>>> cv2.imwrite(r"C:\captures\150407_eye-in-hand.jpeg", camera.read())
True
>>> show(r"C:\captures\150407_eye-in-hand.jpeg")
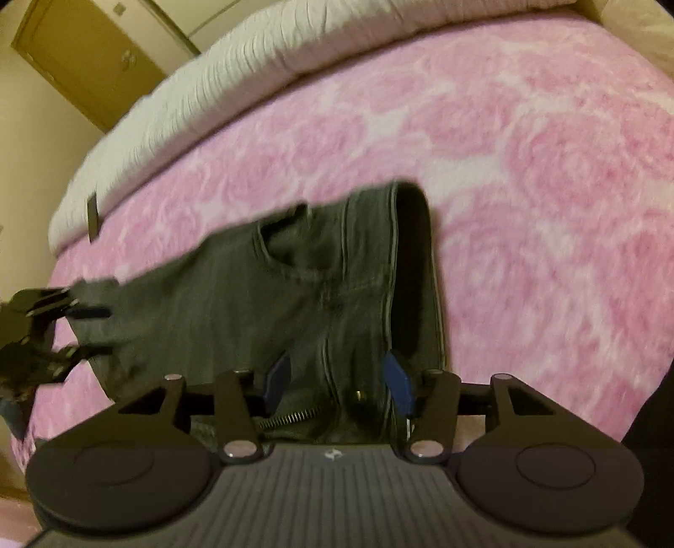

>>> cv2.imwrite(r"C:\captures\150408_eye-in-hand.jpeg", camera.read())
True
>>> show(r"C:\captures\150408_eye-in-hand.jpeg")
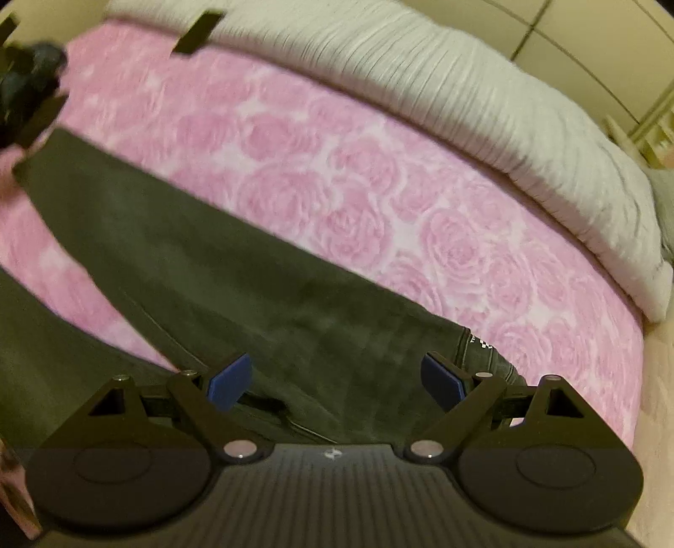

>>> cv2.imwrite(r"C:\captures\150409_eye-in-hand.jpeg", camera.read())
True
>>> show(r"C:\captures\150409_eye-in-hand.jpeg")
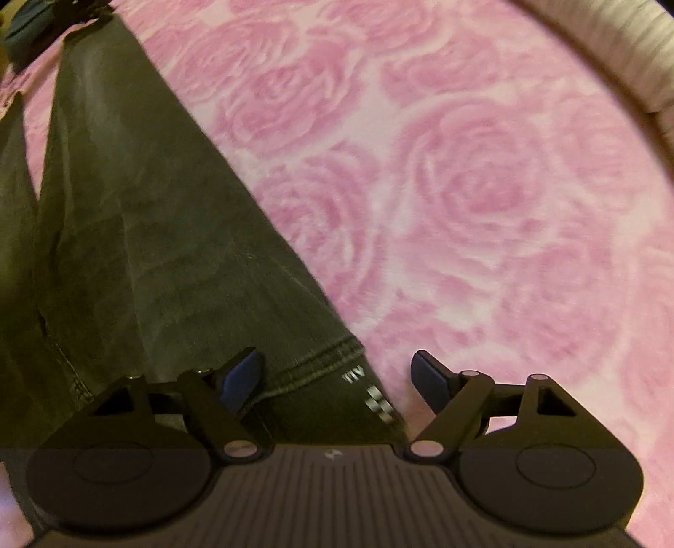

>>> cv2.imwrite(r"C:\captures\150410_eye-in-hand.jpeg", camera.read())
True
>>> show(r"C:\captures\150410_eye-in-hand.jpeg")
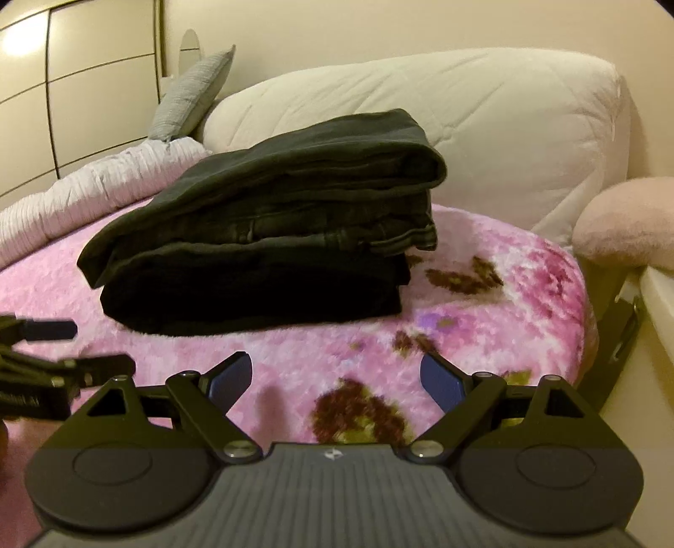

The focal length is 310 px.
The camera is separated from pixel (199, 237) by 197 millimeters.
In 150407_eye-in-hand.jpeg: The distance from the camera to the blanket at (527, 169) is 196 millimeters.
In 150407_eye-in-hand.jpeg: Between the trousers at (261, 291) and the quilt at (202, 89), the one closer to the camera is the trousers.
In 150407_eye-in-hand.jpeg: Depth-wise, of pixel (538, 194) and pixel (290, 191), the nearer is pixel (538, 194).
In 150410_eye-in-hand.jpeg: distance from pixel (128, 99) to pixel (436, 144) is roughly 2228 millimeters
